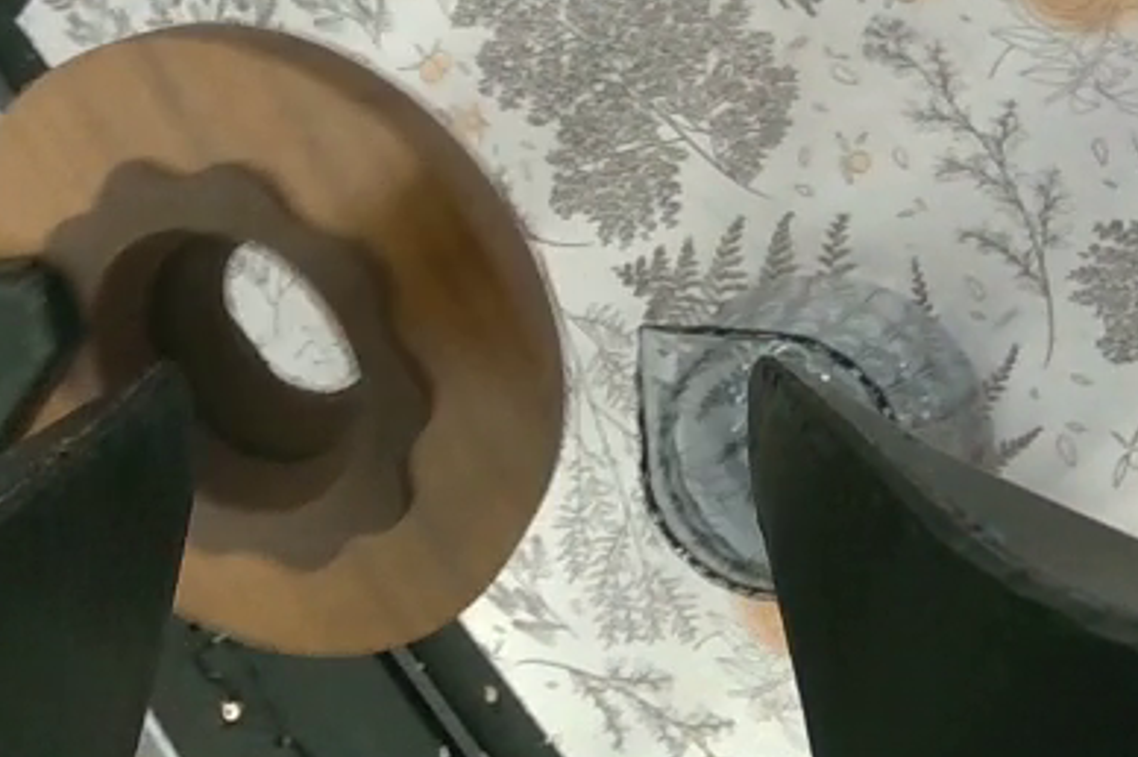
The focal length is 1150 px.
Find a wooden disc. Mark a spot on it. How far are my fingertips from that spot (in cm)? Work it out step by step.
Where the fingertips would meet: at (464, 394), depth ≈ 14.9 cm
Wooden disc: at (359, 512), depth ≈ 16.8 cm
Ahead = object depth − fingertip depth = 16.8 − 14.9 = 1.9 cm
Right of the fingertips ≈ -1.6 cm
Down from the fingertips ≈ 2.0 cm
Straight-line distance = √(ahead² + right² + down²) = √(1.9² + (-1.6)² + 2.0²) = 3.2 cm
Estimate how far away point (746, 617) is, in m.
0.421
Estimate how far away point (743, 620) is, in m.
0.421
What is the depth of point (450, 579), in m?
0.167
